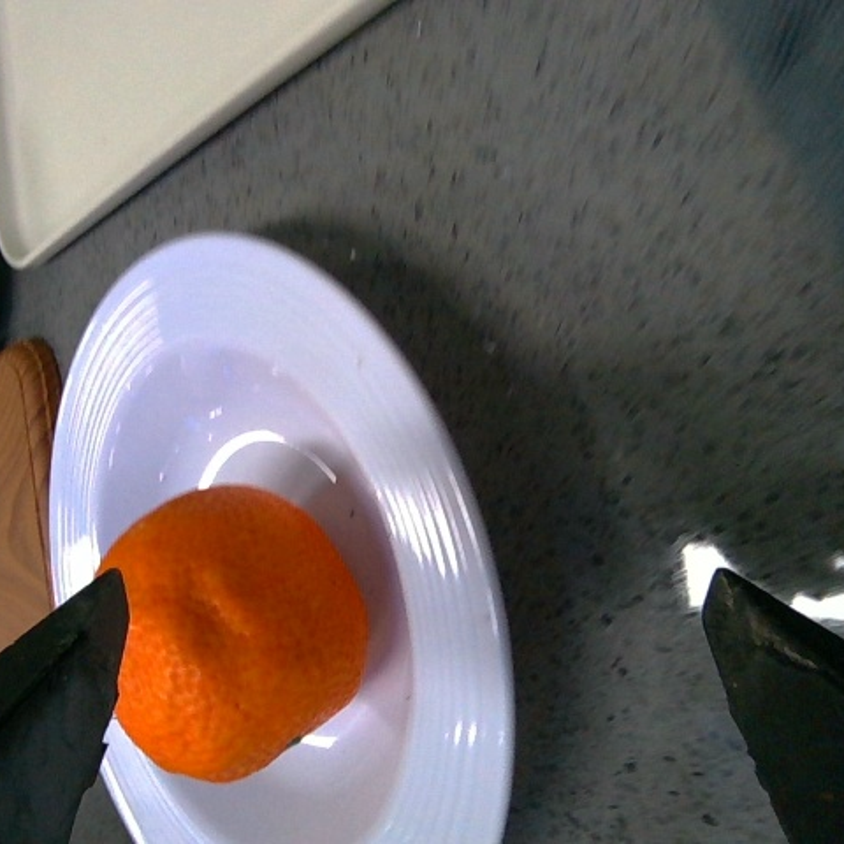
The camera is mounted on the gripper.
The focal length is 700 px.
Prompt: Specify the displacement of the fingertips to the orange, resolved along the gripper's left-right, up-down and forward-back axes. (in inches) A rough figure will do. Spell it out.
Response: one inch left; two inches down; two inches forward

